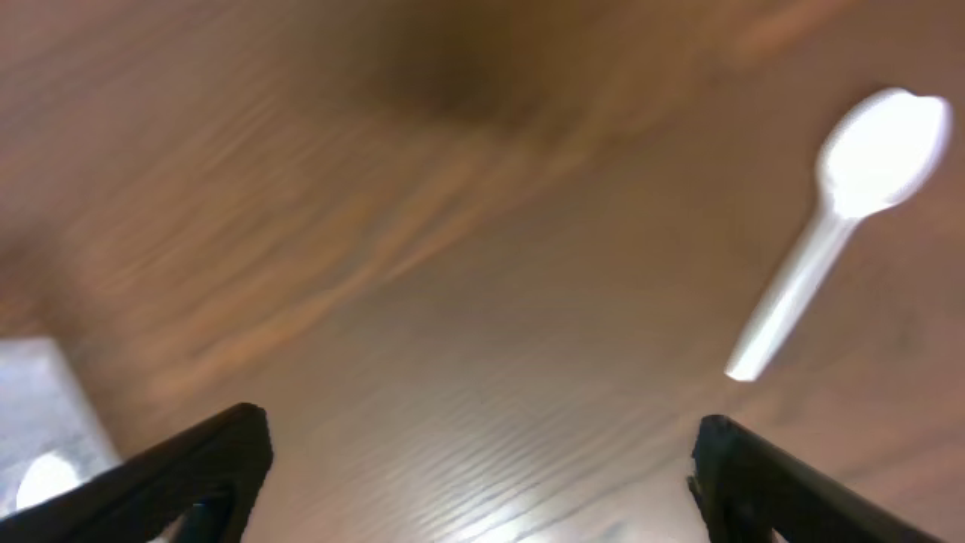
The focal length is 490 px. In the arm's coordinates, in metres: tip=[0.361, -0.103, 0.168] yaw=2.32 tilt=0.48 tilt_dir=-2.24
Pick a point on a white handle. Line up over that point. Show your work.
White handle: pixel (781, 306)
Where the gripper would land: (504, 347)
Error right in the picture ≈ 0.150 m
Error up in the picture ≈ 0.025 m
Picture right, in the arm's axes = (cos(yaw), sin(yaw)) = (cos(2.32), sin(2.32)) = (-0.681, 0.732)
Picture up, in the arm's axes = (-sin(yaw), cos(yaw)) = (-0.732, -0.681)
Move = error right * picture right + error up * picture up = 0.150 * (-0.681, 0.732) + 0.025 * (-0.732, -0.681) = (-0.120, 0.093) m
Target = tip + move = (0.361, -0.103) + (-0.120, 0.093) = (0.241, -0.010) m
Length of the move = sqrt((-0.120)^2 + 0.093^2) = 0.152 m
Lined up before moving (within 0.02 m)? 0.152 >= 0.02, so no
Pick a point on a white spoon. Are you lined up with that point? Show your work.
White spoon: pixel (885, 142)
Where the gripper would land: (504, 347)
Error right in the picture ≈ 0.203 m
Error up in the picture ≈ 0.113 m
Picture right, in the arm's axes = (cos(yaw), sin(yaw)) = (cos(2.32), sin(2.32)) = (-0.681, 0.732)
Picture up, in the arm's axes = (-sin(yaw), cos(yaw)) = (-0.732, -0.681)
Move = error right * picture right + error up * picture up = 0.203 * (-0.681, 0.732) + 0.113 * (-0.732, -0.681) = (-0.221, 0.072) m
Target = tip + move = (0.361, -0.103) + (-0.221, 0.072) = (0.140, -0.031) m
Length of the move = sqrt((-0.221)^2 + 0.072^2) = 0.232 m
Lined up (within 0.02 m)? 0.232 >= 0.02, so no
